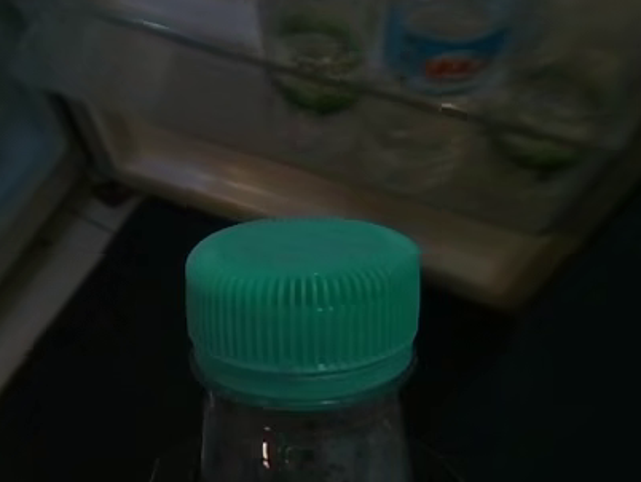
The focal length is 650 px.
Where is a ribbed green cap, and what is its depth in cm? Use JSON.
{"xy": [302, 308], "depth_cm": 7.0}
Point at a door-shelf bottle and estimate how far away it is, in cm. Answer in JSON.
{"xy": [455, 45], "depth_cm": 31.6}
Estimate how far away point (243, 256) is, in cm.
7.7
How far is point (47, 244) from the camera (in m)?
0.798
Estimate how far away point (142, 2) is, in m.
0.453
